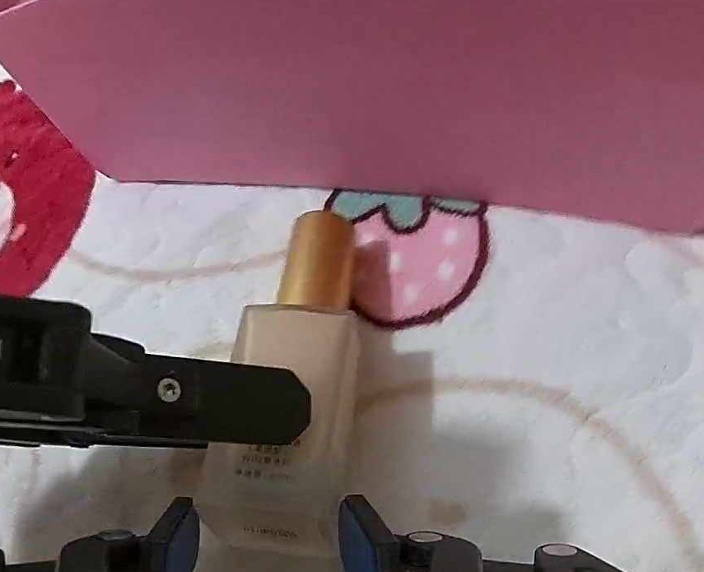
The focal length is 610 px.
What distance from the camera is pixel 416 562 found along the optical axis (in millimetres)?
95

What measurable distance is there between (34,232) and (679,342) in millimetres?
289

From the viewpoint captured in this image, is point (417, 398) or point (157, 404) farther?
point (417, 398)

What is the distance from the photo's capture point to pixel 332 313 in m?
0.149

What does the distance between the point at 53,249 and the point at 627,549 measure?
0.882 ft

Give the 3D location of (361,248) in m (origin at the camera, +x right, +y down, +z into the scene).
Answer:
(0.004, -0.013, 0.218)

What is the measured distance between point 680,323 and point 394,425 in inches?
3.67

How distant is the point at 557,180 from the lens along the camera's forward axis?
0.619ft

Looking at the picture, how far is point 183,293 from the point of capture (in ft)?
0.754

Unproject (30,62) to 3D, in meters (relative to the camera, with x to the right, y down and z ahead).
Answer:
(-0.126, -0.097, 0.213)

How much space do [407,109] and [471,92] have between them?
24 millimetres

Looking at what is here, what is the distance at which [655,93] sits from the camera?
0.469 feet

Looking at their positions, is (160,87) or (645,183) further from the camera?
(160,87)

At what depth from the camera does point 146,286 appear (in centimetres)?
23.8

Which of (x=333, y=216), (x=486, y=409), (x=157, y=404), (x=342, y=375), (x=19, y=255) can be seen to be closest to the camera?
(x=157, y=404)

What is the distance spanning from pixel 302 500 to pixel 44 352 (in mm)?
66

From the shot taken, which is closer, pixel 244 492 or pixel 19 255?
pixel 244 492

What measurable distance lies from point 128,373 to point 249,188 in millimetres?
159

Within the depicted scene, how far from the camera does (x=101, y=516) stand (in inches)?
7.00

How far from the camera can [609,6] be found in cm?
12.7

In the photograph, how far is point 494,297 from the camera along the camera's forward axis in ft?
0.625

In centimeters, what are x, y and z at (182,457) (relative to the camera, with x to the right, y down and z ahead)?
(-5.4, 5.5, 18.5)

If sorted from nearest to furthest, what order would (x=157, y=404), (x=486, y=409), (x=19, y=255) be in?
(x=157, y=404) < (x=486, y=409) < (x=19, y=255)
